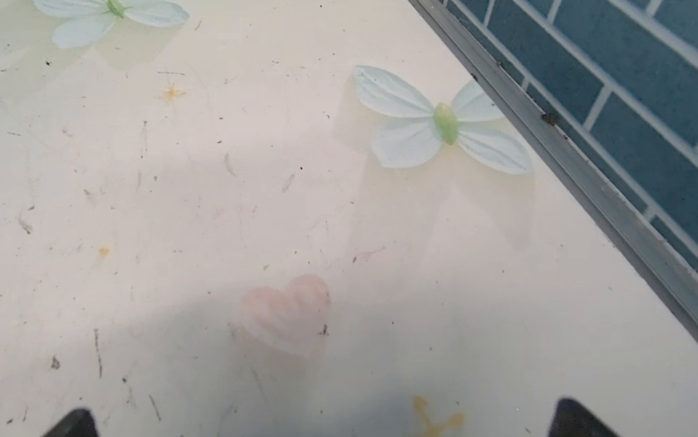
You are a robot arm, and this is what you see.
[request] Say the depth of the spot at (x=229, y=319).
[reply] about 19.4 centimetres
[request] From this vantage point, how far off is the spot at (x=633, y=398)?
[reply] about 19.5 centimetres
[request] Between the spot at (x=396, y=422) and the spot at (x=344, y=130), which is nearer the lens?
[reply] the spot at (x=396, y=422)
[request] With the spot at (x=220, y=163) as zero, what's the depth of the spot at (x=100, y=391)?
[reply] about -6.8 centimetres
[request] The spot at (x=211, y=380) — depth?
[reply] about 18.0 centimetres
